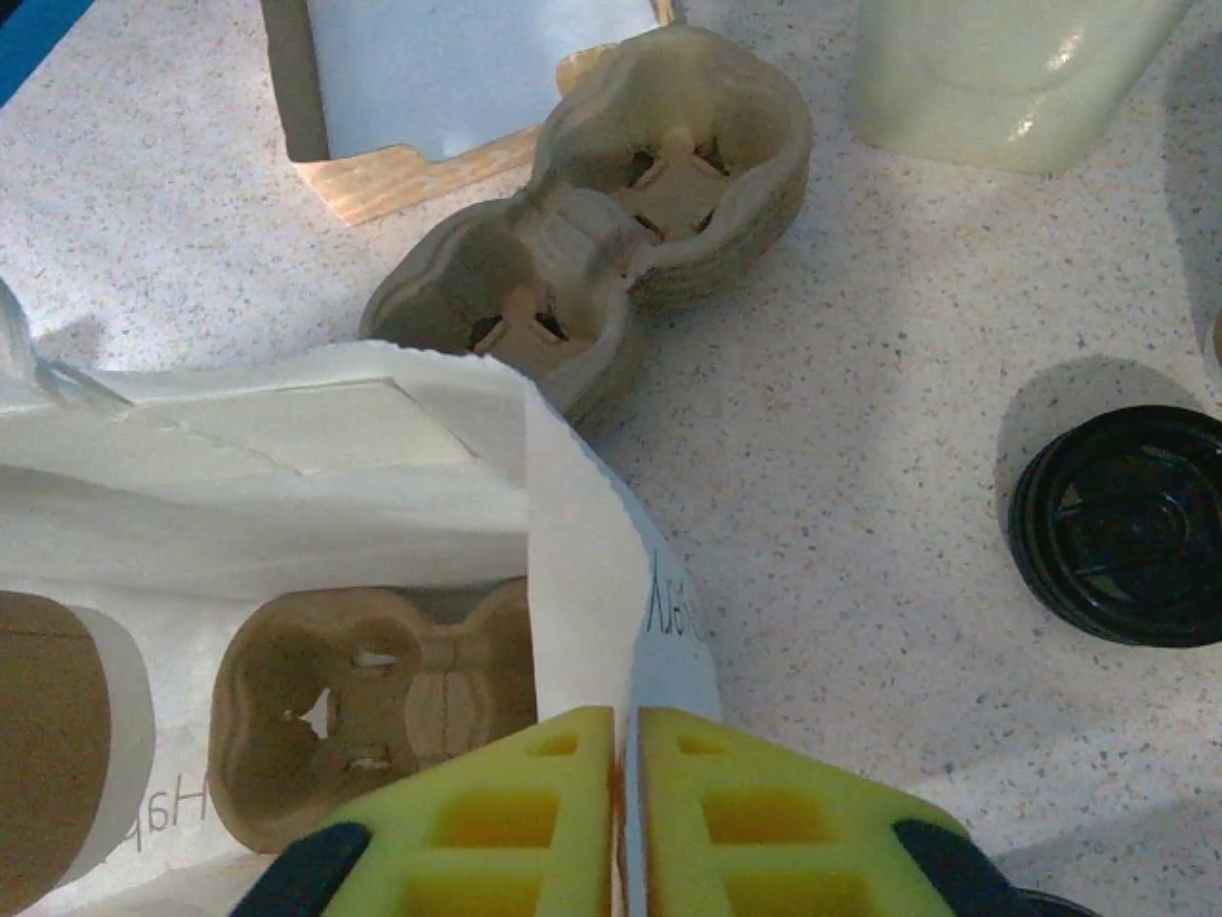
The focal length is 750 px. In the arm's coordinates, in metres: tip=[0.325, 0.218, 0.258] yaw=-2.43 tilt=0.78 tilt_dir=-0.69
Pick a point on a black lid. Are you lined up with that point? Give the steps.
Black lid: pixel (1117, 505)
Where the gripper would land if it went straight down: (717, 716)
Gap right in the image: about 0.161 m
Gap up in the image: about 0.078 m
Image right, in the arm's axes = (cos(yaw), sin(yaw)) = (cos(-2.43), sin(-2.43)) = (-0.757, -0.653)
Image up, in the arm's axes = (-sin(yaw), cos(yaw)) = (0.653, -0.757)
Move = gap right * image right + gap up * image up = 0.161 * (-0.757, -0.653) + 0.078 * (0.653, -0.757) = (-0.071, -0.164) m
New position = tip + move = (0.325, 0.218) + (-0.071, -0.164) = (0.254, 0.054) m
Distance to move = sqrt((-0.071)^2 + (-0.164)^2) = 0.179 m
Lined up (within 0.02 m)? 0.179 >= 0.02, so no
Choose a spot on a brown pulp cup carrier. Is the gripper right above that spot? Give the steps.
Brown pulp cup carrier: pixel (673, 161)
Where the gripper would land if it went straight down: (717, 716)
Gap right in the image: about -0.007 m
Gap up in the image: about 0.252 m
Image right, in the arm's axes = (cos(yaw), sin(yaw)) = (cos(-2.43), sin(-2.43)) = (-0.757, -0.653)
Image up, in the arm's axes = (-sin(yaw), cos(yaw)) = (0.653, -0.757)
Move = gap right * image right + gap up * image up = -0.007 * (-0.757, -0.653) + 0.252 * (0.653, -0.757) = (0.170, -0.186) m
New position = tip + move = (0.325, 0.218) + (0.170, -0.186) = (0.495, 0.032) m
Distance to move = sqrt(0.170^2 + (-0.186)^2) = 0.252 m
Lined up (within 0.02 m)? 0.252 >= 0.02, so no
